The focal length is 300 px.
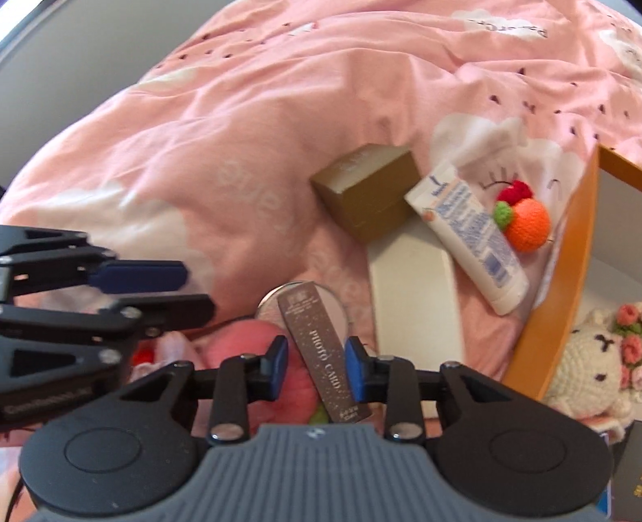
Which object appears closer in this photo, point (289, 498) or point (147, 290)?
point (289, 498)

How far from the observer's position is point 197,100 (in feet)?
0.80

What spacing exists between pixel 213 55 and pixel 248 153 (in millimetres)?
365

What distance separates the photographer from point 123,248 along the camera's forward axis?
168 millimetres

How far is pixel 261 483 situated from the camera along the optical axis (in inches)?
1.54

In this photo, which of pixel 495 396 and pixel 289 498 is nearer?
pixel 289 498

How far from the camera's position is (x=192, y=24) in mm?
1027

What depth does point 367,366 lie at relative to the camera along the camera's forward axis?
0.331 feet

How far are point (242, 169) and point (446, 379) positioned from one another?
0.587ft

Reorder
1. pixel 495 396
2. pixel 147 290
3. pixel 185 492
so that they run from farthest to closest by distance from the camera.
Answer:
pixel 147 290 → pixel 495 396 → pixel 185 492

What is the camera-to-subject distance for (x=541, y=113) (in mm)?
243

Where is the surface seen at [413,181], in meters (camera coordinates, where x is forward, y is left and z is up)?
(0.197, -0.063, 0.055)

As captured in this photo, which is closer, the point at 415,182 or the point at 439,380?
the point at 439,380

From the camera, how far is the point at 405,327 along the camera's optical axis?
196 mm

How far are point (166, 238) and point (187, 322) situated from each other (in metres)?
0.07

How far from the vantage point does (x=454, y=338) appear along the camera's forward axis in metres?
0.18

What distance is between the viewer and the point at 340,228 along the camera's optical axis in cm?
24.9

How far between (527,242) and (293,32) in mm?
371

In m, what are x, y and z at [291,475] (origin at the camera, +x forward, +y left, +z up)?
(0.042, 0.005, -0.036)

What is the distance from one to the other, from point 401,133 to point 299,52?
137 millimetres

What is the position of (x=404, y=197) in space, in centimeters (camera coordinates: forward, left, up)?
(19.9, -5.6, 4.3)

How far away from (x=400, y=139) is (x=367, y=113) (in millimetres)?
37

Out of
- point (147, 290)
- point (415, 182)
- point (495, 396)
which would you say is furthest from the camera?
point (415, 182)
